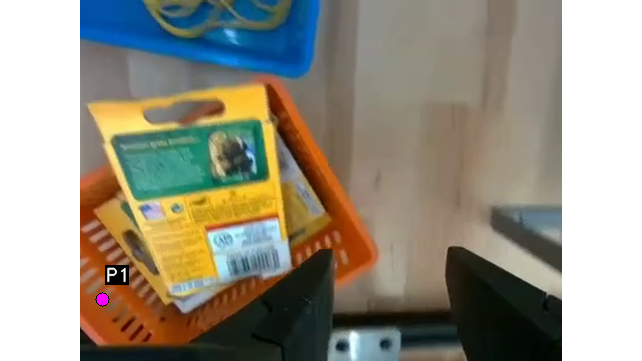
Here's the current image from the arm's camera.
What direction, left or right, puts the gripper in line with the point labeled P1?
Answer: Left.
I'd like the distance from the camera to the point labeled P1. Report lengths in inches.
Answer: 8.0 inches.
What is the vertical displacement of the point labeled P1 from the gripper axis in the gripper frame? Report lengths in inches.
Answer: Down 2.4 inches.
